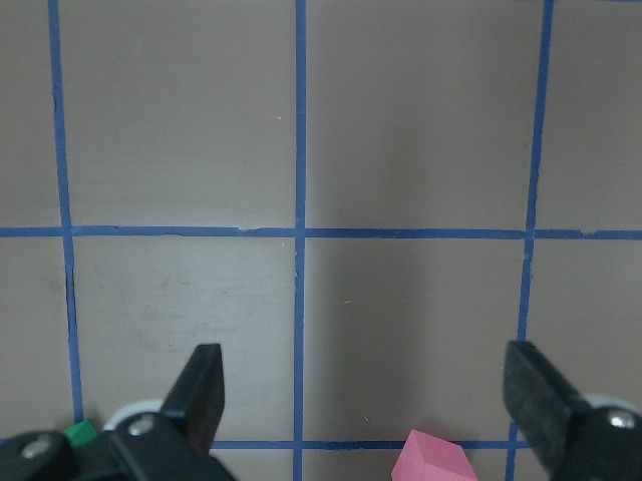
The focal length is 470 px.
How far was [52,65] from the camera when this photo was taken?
1.498 feet

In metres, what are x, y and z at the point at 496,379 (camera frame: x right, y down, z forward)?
(0.182, 0.153, 0.512)

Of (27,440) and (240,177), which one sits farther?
(240,177)

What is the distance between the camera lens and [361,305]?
19.57 inches

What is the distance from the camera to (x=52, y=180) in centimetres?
47.3

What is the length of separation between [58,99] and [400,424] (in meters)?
0.49

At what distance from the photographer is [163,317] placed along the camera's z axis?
1.626ft

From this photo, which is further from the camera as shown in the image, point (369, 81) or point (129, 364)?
point (129, 364)

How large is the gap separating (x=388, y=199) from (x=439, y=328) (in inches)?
5.85

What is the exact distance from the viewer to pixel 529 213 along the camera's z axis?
48.6cm

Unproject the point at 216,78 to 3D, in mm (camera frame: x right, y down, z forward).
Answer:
(-111, -158, 461)

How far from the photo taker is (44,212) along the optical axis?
0.48 meters

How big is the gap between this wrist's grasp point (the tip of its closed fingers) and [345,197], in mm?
331

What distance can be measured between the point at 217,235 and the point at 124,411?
0.22m

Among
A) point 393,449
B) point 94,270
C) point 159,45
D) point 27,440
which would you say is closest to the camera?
point 27,440

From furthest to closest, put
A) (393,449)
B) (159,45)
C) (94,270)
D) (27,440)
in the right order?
(393,449)
(94,270)
(159,45)
(27,440)

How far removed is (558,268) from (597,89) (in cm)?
18.5

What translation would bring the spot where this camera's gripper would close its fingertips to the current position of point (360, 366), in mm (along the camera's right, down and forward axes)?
(22, 99, 348)

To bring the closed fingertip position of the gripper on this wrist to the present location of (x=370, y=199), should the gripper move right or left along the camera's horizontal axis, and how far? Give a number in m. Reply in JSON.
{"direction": "right", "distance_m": 0.031}

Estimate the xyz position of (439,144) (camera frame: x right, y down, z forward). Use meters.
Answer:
(0.112, -0.095, 0.474)

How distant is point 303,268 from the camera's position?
0.49 meters

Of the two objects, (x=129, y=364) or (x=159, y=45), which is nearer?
(x=159, y=45)

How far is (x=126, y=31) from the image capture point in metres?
0.45

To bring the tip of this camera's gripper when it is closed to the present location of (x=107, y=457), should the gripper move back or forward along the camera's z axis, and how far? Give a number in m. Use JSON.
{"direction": "back", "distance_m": 0.065}

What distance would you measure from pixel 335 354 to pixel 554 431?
40.4cm

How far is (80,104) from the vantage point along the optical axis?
0.46 meters

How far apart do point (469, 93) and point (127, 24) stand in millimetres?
341
